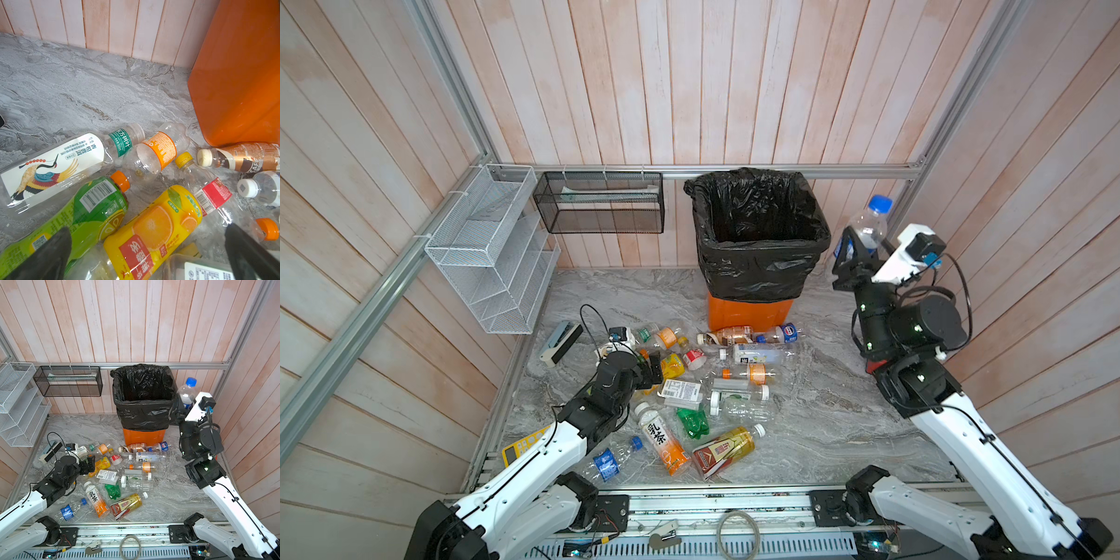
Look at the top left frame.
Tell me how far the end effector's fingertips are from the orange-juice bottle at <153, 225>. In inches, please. 4 inches from the fingertips.
